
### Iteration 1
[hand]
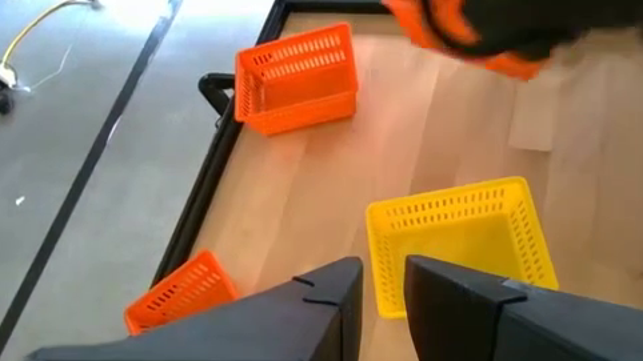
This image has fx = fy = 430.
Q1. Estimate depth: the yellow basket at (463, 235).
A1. about 1.5 ft


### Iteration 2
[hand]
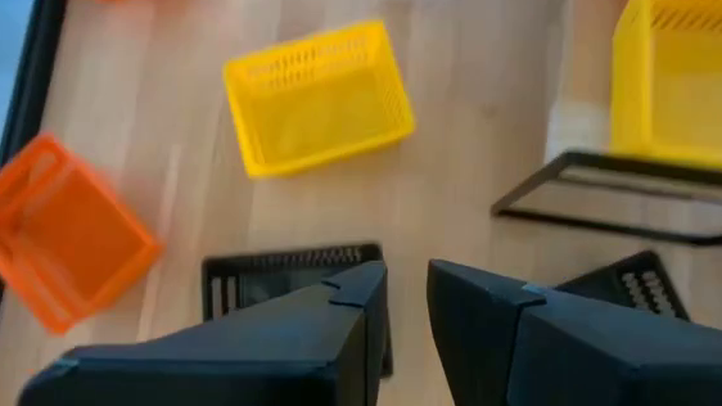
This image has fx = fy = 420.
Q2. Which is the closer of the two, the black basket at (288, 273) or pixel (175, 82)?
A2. the black basket at (288, 273)

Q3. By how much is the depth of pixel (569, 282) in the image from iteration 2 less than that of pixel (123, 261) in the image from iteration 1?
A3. 3.7 ft

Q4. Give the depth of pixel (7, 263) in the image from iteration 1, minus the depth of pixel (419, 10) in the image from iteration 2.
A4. 4.0 ft


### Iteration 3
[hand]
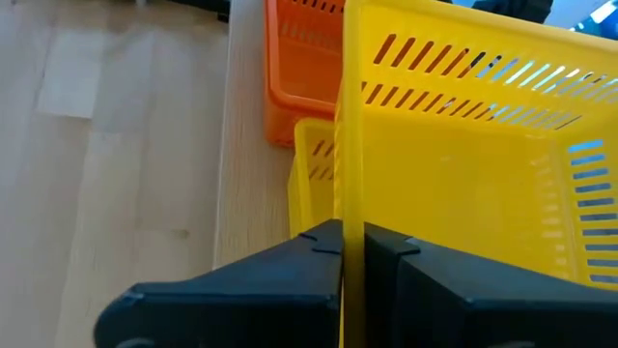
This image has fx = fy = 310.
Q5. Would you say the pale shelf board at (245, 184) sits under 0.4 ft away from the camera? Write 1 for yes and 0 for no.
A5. 0

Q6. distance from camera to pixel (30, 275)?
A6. about 0.8 ft


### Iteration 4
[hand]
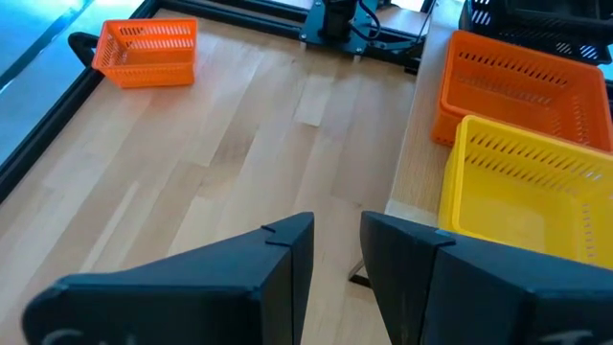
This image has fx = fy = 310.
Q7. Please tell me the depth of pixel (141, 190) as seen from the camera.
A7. about 1.5 ft

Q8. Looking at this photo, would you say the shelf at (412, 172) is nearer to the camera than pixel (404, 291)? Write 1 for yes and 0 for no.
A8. 0

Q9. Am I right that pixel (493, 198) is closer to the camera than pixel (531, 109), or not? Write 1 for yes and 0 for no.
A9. 1

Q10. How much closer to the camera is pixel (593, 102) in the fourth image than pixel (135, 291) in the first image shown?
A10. 3.7 ft

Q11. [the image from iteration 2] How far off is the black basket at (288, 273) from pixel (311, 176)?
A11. about 0.3 ft

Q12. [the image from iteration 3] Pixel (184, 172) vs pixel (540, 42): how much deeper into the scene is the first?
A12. about 0.7 ft

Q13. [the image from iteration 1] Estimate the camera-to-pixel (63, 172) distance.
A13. about 5.9 ft

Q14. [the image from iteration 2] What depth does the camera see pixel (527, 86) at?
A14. about 1.4 ft

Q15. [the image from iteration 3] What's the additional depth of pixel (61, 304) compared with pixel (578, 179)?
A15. about 0.2 ft

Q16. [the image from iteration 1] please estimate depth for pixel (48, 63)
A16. about 7.2 ft

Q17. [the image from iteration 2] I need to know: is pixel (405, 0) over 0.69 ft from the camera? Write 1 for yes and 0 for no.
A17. 1

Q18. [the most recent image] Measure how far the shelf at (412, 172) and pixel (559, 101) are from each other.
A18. about 0.7 ft

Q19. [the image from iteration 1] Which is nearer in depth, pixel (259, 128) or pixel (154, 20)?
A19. pixel (259, 128)

